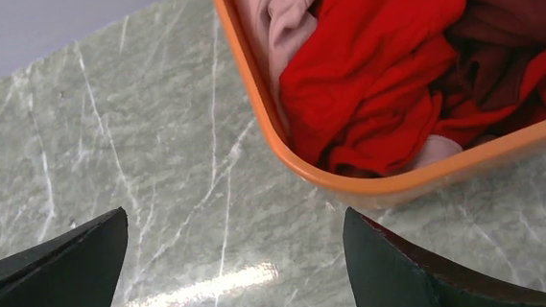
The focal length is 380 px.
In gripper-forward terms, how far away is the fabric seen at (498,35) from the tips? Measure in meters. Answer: 0.133
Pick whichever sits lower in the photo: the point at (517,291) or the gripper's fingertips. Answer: the point at (517,291)
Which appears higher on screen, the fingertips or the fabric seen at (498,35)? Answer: the fabric seen at (498,35)
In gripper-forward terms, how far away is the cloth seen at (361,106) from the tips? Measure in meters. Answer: 0.128
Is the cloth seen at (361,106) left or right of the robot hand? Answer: right
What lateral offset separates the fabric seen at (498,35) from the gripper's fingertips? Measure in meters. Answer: 0.160 to the right
